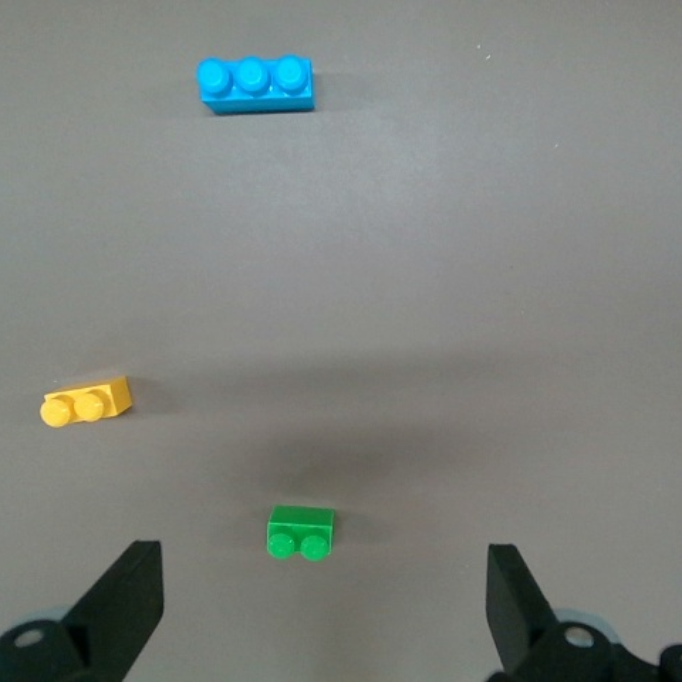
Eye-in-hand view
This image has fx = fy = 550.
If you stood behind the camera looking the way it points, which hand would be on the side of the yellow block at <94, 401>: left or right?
left

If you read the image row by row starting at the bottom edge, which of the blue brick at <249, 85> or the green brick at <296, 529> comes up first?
the green brick

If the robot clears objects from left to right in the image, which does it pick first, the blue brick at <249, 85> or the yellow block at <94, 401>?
the yellow block

